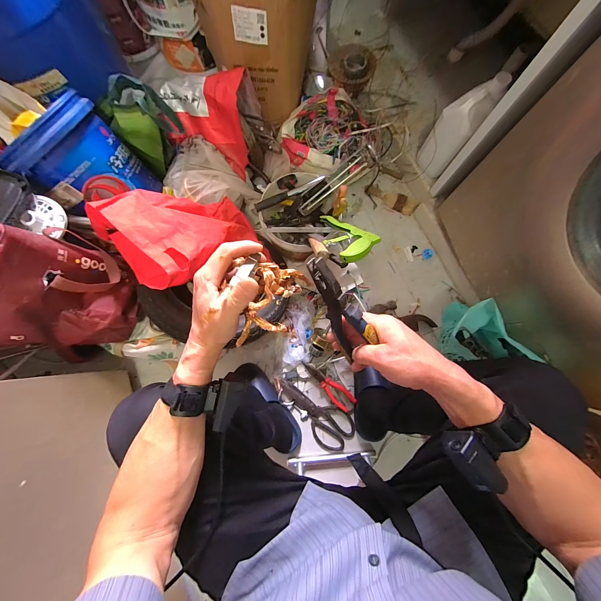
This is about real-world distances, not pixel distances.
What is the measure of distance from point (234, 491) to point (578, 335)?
0.693m

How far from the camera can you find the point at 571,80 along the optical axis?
386 millimetres

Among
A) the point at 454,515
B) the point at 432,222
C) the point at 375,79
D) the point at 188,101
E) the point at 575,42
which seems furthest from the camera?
the point at 375,79

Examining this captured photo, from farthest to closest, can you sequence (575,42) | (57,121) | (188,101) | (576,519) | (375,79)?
(375,79) > (188,101) > (57,121) > (575,42) > (576,519)

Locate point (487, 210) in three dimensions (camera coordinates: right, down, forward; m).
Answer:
(0.426, -0.205, 0.582)

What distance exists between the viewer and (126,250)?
1.967 feet

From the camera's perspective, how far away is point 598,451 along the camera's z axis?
540mm

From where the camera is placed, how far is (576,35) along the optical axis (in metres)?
0.386

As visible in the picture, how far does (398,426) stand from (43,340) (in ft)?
2.610

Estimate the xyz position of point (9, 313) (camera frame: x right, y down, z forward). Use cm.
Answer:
(-52.4, 2.4, 46.0)

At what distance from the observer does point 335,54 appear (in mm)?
920

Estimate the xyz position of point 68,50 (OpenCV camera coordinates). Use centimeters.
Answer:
(-57.2, -61.5, 62.9)

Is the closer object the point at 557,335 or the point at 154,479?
the point at 154,479

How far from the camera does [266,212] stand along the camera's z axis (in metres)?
0.798

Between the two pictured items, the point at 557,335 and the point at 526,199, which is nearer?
the point at 526,199

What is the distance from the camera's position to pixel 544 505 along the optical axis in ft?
0.858

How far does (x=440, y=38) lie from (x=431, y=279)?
950mm

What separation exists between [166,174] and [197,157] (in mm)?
118

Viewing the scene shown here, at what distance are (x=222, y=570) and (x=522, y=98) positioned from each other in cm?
92.0

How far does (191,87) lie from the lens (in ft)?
2.265

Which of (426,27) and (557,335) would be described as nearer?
(557,335)

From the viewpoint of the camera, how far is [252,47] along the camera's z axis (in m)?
0.630

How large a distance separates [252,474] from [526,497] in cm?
34.3
